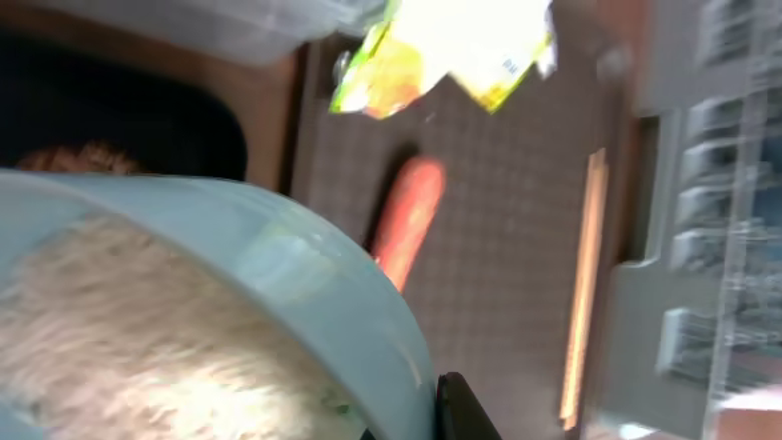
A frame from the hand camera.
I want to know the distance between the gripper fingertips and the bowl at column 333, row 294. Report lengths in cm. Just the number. 3
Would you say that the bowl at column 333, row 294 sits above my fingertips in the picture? yes
